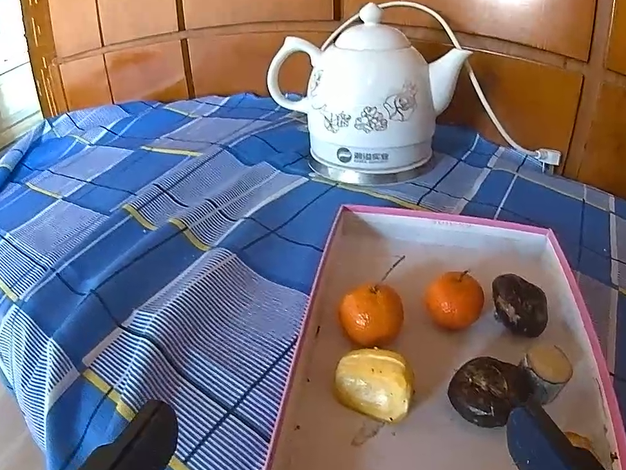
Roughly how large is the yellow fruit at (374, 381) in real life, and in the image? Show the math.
Actual span: about 3.9 cm
Edges: (364, 415), (384, 349)
Apparent span = sqrt((384 - 364)^2 + (415 - 349)^2) = 69 px
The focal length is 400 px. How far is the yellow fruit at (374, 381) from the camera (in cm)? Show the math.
Depth = focal length * actual span / apparent span = 400 * 3.9 / 69 = 22.6 cm
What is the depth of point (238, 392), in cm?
23.3
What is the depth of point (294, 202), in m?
0.400
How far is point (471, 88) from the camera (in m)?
0.496
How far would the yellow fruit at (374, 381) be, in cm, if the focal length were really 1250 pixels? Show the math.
Depth = focal length * actual span / apparent span = 1250 * 3.9 / 69 = 70.7 cm
